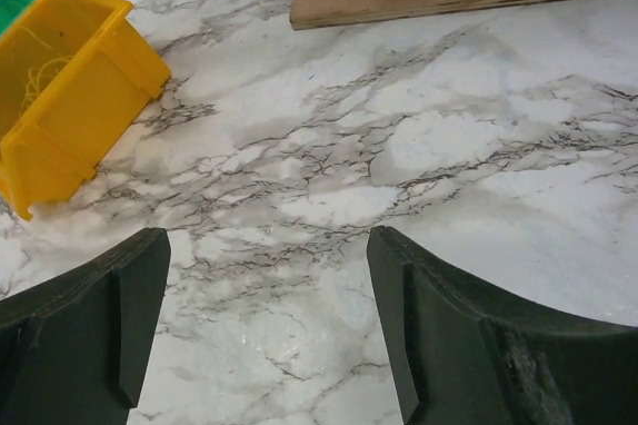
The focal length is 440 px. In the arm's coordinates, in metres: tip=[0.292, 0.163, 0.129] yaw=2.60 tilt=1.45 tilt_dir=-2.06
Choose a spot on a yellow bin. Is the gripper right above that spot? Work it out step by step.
Yellow bin: pixel (58, 87)
Where the gripper would land: (349, 320)
Gap right in the picture ~ -0.183 m
Gap up in the picture ~ 0.164 m
Picture right, in the arm's axes = (cos(yaw), sin(yaw)) = (cos(2.60), sin(2.60)) = (-0.857, 0.516)
Picture up, in the arm's axes = (-sin(yaw), cos(yaw)) = (-0.516, -0.857)
Move = gap right * picture right + gap up * picture up = -0.183 * (-0.857, 0.516) + 0.164 * (-0.516, -0.857) = (0.072, -0.235) m
New position = tip + move = (0.292, 0.163) + (0.072, -0.235) = (0.364, -0.072) m
Distance to move = sqrt(0.072**2 + (-0.235)**2) = 0.246 m
Lined up (within 0.02 m)? 0.246 >= 0.02, so no
